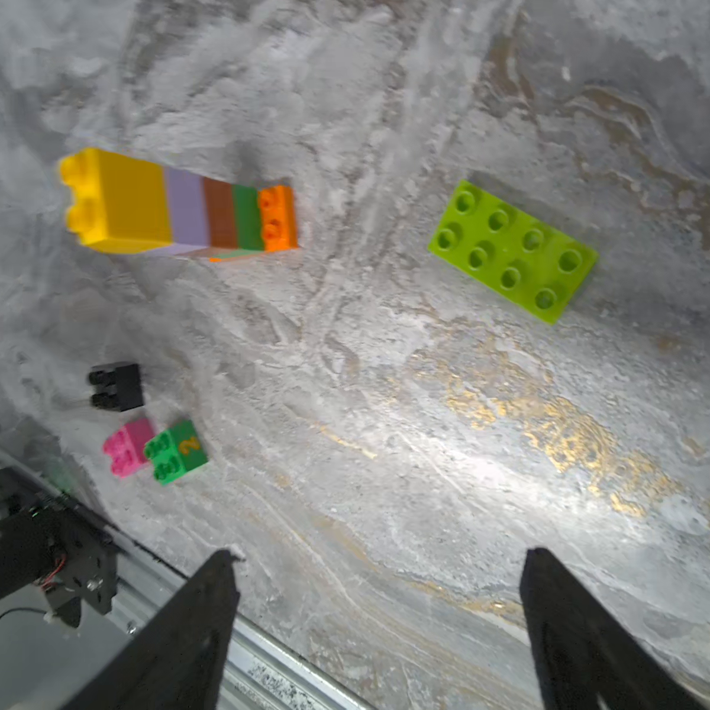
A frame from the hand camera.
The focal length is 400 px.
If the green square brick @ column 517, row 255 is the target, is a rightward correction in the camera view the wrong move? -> no
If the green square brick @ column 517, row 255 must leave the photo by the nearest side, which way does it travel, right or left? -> right
